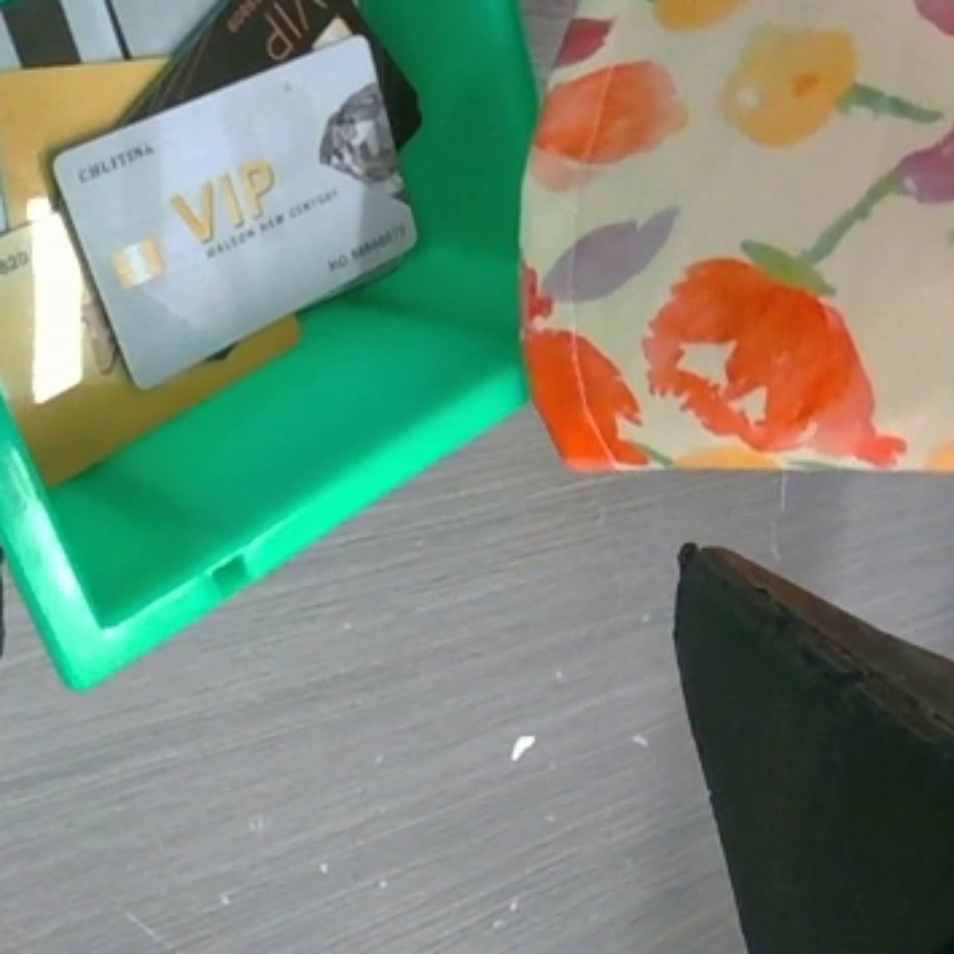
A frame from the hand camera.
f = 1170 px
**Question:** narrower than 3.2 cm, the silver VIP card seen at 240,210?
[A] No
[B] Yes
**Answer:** A

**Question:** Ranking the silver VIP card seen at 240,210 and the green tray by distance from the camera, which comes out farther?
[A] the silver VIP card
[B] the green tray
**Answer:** A

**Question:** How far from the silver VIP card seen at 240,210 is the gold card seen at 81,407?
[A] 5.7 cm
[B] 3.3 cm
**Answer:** A

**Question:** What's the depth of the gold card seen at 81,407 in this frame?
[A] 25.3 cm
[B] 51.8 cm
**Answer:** A

